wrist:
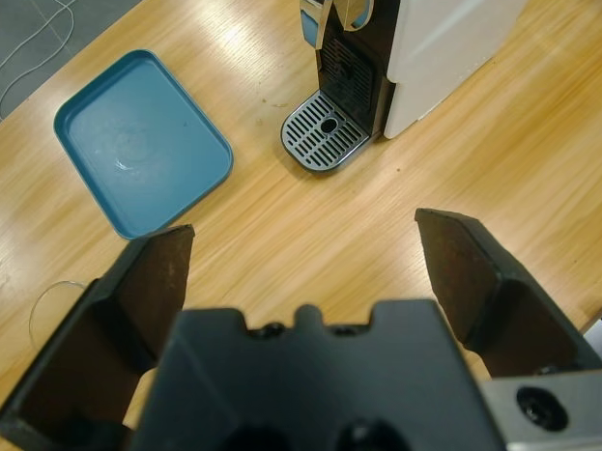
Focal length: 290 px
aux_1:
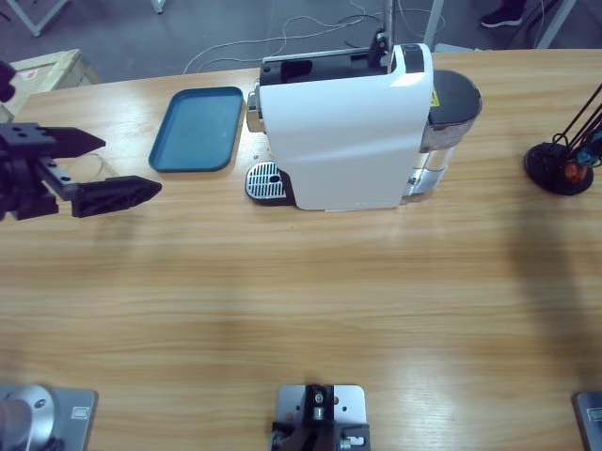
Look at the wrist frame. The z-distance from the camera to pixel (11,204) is 38.6 centimeters.
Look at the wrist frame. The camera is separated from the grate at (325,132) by 32.4 centimeters.
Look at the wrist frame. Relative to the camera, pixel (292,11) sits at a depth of 40.0 centimeters.
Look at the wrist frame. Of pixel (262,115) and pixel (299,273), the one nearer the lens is pixel (299,273).
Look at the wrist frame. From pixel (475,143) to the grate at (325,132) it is 16.9 centimeters.
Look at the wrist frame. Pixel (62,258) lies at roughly 35.7 centimeters from the camera.
